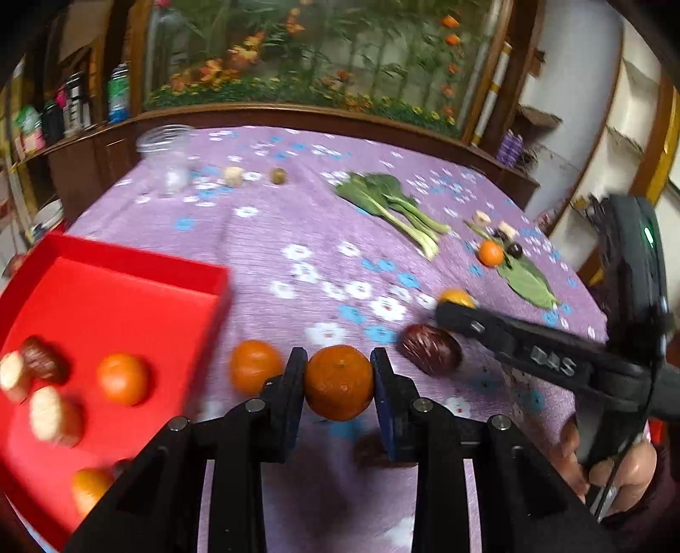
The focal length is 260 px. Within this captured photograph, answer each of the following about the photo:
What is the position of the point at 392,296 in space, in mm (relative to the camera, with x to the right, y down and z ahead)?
(46, 9, 226)

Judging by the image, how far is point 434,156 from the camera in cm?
124.5

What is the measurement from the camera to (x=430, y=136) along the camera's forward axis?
115.3 cm

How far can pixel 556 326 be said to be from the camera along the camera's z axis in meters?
0.257

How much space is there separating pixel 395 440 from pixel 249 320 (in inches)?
5.76

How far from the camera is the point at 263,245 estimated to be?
9.69 inches

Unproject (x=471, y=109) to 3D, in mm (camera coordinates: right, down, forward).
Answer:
(750, -1003, 1088)

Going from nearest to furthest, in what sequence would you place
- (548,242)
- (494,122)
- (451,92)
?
(548,242), (451,92), (494,122)

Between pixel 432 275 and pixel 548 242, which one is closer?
pixel 432 275

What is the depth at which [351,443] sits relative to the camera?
5.41 inches

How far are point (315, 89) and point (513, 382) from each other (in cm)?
134.0

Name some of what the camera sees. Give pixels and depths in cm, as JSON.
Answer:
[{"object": "orange mandarin", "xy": [339, 382], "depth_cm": 10.0}, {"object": "red tray", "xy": [128, 272], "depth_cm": 17.2}, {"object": "date", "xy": [430, 349], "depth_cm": 17.0}]

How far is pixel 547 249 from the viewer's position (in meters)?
0.410

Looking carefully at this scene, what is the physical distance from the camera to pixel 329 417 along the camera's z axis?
0.104 metres

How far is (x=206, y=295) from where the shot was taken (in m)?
0.187

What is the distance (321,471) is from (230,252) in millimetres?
199

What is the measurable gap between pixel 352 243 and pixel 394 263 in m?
0.049

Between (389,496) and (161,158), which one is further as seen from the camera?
(161,158)
